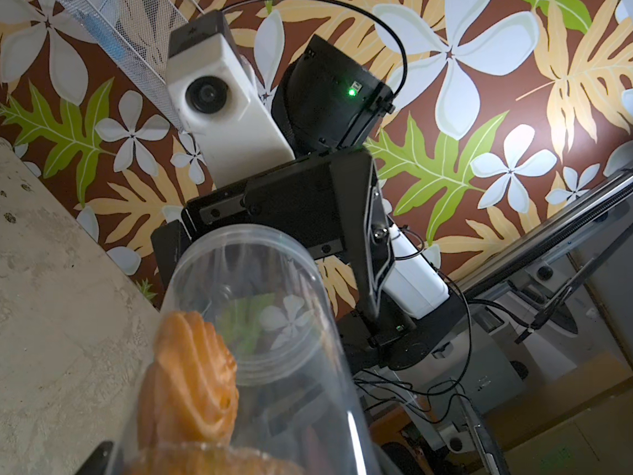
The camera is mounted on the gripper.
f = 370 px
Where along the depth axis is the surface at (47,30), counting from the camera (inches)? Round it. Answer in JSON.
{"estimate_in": 24}
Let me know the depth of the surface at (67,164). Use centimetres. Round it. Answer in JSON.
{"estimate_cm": 67}
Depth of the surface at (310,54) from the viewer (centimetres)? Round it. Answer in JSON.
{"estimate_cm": 28}
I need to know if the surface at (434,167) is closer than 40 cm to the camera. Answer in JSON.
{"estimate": false}
